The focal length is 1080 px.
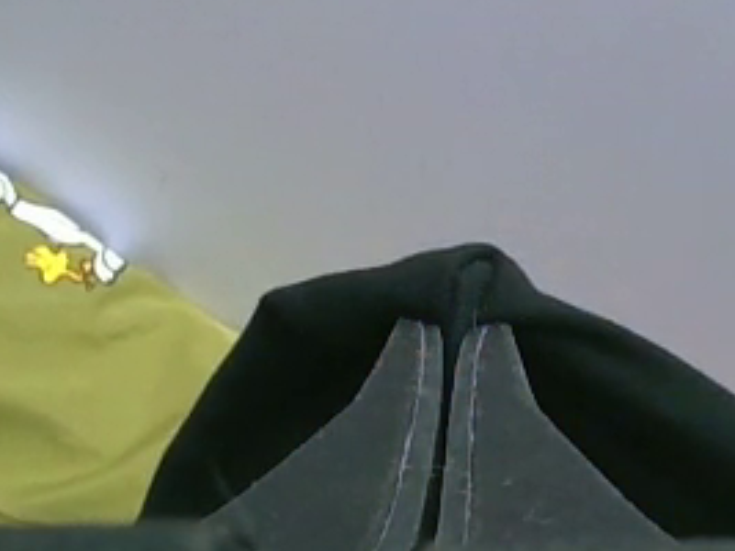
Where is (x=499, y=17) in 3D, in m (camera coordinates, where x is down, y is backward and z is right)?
(-0.153, -0.630, 0.079)

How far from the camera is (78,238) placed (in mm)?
771

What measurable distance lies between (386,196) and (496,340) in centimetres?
59.1

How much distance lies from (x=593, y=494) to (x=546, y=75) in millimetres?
582

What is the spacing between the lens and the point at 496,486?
0.288 feet

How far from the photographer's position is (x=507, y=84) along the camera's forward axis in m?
0.654

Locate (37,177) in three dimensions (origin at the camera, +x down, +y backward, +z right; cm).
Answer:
(-7.0, -78.4, -22.8)

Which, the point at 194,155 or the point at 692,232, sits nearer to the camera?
the point at 692,232

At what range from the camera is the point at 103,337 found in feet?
2.403

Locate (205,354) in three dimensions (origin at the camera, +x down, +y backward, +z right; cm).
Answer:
(5.2, -75.8, -10.8)

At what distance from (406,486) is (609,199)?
61.6 centimetres

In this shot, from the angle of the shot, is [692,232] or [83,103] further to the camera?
[83,103]

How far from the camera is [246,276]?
0.790 meters

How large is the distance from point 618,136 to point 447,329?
54.6 centimetres

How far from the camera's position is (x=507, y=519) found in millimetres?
81

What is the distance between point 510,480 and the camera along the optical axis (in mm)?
89

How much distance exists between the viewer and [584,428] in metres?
0.153

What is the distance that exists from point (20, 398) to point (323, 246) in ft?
0.704

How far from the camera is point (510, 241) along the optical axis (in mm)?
717

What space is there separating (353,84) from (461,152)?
8.1 cm
